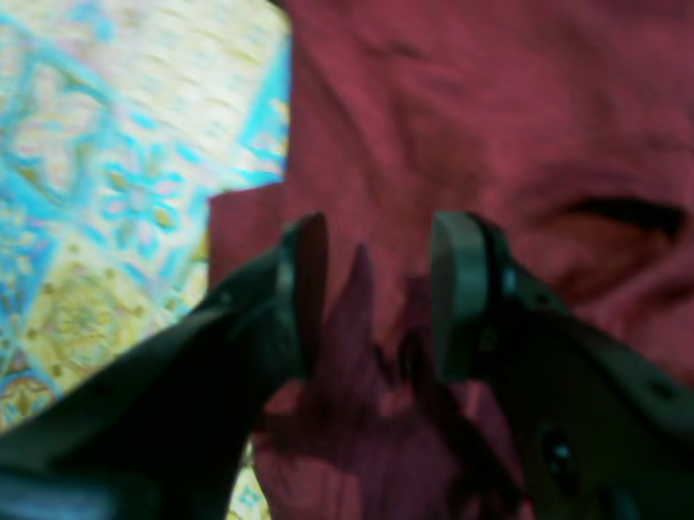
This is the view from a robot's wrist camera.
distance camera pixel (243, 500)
8.4 inches from the camera.
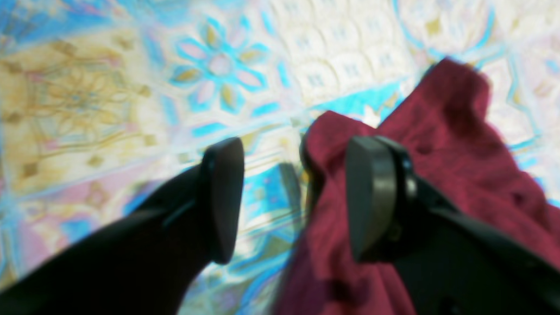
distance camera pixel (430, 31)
8.4 inches from the camera.
